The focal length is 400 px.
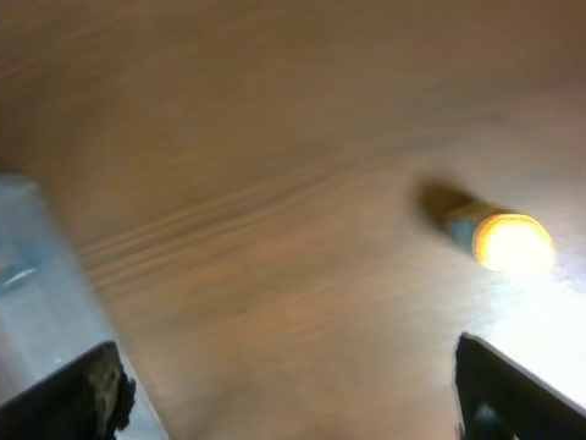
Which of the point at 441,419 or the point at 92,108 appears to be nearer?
the point at 92,108

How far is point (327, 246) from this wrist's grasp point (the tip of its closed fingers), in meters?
0.22

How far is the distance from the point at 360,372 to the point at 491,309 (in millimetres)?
115

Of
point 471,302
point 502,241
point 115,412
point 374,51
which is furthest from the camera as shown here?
point 471,302

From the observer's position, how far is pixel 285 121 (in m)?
0.30

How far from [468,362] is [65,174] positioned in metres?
0.31

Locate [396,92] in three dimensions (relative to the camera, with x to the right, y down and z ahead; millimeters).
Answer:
(75, -93, 293)

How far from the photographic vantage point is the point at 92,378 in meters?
0.08

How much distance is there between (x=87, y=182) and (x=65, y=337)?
13.4 centimetres

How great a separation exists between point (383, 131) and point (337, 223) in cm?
7.6

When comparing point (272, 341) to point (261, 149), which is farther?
point (272, 341)

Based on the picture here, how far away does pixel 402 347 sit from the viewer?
1.069 feet

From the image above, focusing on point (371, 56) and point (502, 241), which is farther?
point (371, 56)

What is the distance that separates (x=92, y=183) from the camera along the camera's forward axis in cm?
30.2

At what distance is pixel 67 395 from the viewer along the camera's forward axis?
70mm

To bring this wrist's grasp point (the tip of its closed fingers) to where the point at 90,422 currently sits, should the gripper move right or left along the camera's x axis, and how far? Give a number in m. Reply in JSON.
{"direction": "left", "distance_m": 0.035}

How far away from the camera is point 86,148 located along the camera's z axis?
29.8cm

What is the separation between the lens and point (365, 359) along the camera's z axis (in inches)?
12.89

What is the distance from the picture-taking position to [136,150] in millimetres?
299

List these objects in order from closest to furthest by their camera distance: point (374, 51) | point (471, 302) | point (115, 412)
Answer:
point (115, 412) < point (374, 51) < point (471, 302)

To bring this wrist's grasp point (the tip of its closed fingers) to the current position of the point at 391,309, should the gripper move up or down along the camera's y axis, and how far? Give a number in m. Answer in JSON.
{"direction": "down", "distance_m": 0.037}

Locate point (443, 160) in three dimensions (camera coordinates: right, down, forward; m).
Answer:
(0.112, -0.044, 0.301)

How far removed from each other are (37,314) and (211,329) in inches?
5.85

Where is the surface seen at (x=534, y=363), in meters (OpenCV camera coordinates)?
(0.195, 0.116, 0.329)

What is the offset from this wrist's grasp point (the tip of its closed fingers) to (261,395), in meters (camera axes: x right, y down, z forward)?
(-0.021, 0.113, 0.238)

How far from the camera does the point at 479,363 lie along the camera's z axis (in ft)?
0.27

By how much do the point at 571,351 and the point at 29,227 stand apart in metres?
0.43
